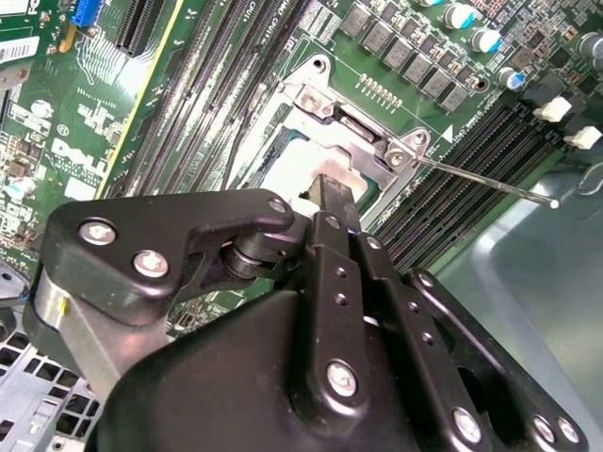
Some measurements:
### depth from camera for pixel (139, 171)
17.6 cm

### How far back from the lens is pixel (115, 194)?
17.3 cm

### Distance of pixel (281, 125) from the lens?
16.6 cm

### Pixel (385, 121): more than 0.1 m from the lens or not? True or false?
True

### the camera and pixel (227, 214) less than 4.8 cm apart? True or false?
False

